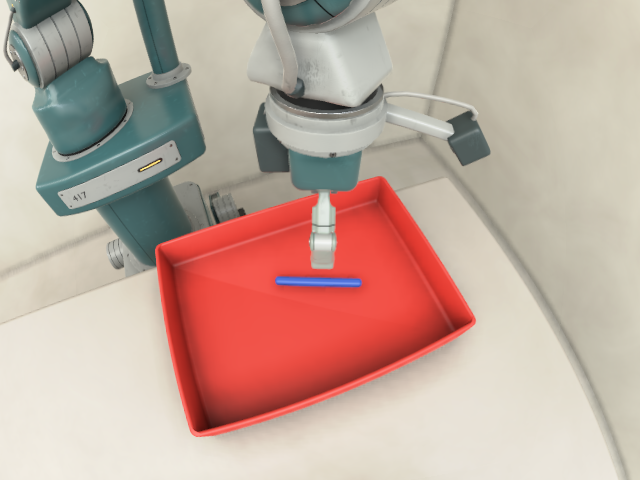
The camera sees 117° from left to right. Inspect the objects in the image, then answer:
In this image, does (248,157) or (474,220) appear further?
(248,157)

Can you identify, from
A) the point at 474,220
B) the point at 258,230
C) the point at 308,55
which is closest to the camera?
the point at 308,55

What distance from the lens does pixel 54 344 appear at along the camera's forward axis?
0.303 m

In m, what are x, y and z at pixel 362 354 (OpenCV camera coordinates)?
(0.045, 0.122, 0.315)

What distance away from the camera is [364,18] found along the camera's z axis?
12.4cm

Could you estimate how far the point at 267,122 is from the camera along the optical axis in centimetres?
16.7

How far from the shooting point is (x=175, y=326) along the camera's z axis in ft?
0.990

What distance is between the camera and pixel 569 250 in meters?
0.937

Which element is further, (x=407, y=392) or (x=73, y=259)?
(x=73, y=259)

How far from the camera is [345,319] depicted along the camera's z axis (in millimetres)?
337

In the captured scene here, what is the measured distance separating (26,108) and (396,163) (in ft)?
5.488

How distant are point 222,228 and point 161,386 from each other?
7.80 inches

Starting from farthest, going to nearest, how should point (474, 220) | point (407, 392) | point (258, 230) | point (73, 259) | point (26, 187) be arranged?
point (73, 259), point (26, 187), point (474, 220), point (258, 230), point (407, 392)

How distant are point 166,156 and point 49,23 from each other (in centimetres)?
27.1

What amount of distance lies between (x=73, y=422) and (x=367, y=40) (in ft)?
1.547

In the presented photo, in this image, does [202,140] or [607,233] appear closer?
[202,140]

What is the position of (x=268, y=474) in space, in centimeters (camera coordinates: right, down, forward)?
(-5.1, 23.3, 24.7)

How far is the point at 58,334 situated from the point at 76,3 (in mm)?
452

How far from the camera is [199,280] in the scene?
1.183 feet

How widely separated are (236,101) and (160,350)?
104.2cm

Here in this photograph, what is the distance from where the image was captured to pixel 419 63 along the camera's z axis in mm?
1247

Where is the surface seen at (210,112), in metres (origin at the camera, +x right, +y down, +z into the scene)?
(-0.425, -0.495, 1.096)

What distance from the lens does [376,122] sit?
15.2 centimetres
